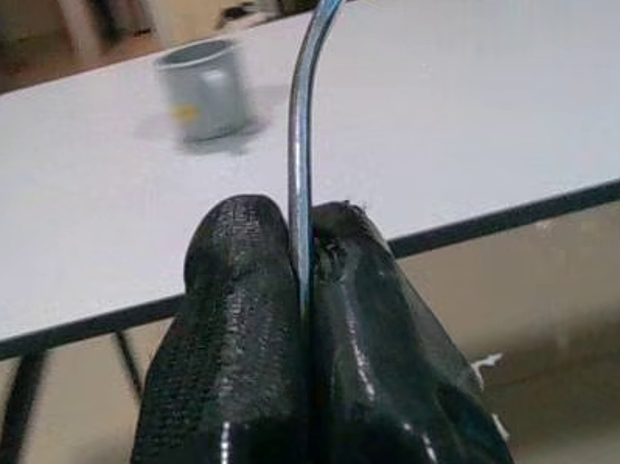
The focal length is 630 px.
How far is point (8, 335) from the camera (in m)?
0.37
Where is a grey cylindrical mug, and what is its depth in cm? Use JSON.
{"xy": [199, 73], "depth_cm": 54.7}
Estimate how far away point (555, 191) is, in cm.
36.8
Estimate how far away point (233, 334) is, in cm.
6.4
